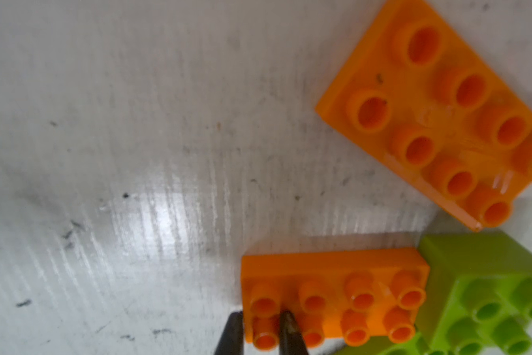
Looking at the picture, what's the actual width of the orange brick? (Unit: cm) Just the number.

3.1

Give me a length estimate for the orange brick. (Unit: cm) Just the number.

6.2

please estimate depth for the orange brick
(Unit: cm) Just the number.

9.0

